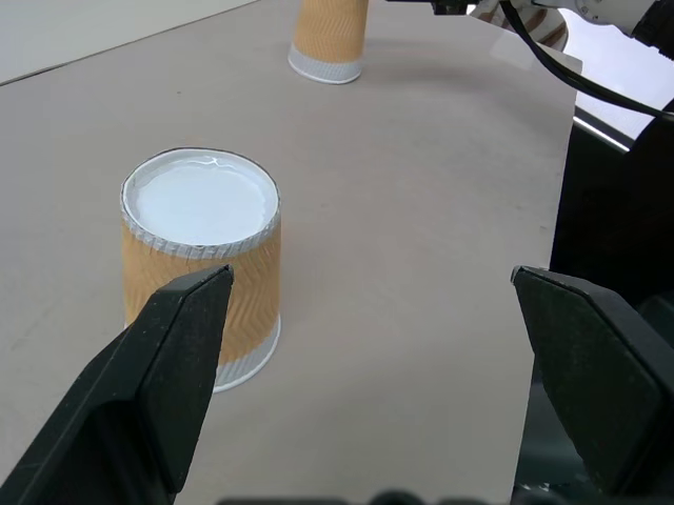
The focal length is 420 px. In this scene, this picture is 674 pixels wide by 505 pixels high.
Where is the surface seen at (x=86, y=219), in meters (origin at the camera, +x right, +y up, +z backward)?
(-0.143, 0.019, -0.231)

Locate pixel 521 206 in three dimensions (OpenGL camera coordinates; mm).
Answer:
(146, 38, -339)

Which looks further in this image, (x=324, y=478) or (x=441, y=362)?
(x=441, y=362)

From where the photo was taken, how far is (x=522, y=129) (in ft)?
1.426

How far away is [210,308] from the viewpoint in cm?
8.9

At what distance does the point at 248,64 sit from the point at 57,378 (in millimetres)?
317

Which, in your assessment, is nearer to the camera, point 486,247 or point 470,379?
point 470,379

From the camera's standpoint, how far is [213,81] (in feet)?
1.166

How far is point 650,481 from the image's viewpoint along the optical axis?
6.3 cm

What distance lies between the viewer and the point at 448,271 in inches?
10.61

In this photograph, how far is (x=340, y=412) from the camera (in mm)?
191

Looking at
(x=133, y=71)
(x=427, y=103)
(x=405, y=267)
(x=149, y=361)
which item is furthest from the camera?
(x=427, y=103)

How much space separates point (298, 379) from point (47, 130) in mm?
234

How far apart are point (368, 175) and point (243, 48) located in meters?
0.205

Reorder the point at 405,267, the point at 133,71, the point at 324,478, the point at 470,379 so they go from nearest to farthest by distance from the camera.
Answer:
the point at 324,478 < the point at 470,379 < the point at 405,267 < the point at 133,71

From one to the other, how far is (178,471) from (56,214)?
0.698ft

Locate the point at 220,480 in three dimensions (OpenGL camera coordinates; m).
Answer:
(-0.047, -0.088, -0.161)

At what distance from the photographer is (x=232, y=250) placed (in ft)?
0.448

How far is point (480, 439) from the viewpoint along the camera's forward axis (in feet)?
0.651

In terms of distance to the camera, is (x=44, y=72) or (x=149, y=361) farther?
(x=44, y=72)

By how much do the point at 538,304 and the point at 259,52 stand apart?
0.402 m

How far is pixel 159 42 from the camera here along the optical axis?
1.248ft

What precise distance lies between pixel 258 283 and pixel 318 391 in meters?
0.069
